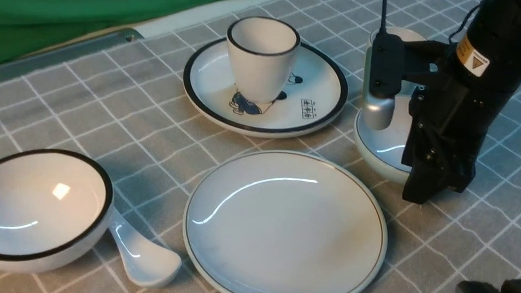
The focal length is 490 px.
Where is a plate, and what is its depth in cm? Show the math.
Location: (285, 223)
Endpoints: (183, 232), (386, 232)
Span in the image = 386 − 183 = 203 px
True span ≈ 17.9 cm
Distance = focal length × true span ÷ span in the image = 490 × 17.9 ÷ 203 = 43.2 cm
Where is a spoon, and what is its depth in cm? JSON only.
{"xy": [151, 262], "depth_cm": 40.4}
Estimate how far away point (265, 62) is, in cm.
50.3
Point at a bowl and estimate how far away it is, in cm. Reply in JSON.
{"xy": [31, 207], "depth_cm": 40.7}
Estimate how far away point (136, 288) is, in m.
0.397
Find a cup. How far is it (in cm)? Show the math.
Location: (263, 37)
Endpoints: (245, 98), (269, 18)
Span in the image = √((269 − 245)² + (98 − 18)²) = 84 px
True span ≈ 9.0 cm
Distance = focal length × true span ÷ span in the image = 490 × 9.0 ÷ 84 = 52.5 cm
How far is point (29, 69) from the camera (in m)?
0.558
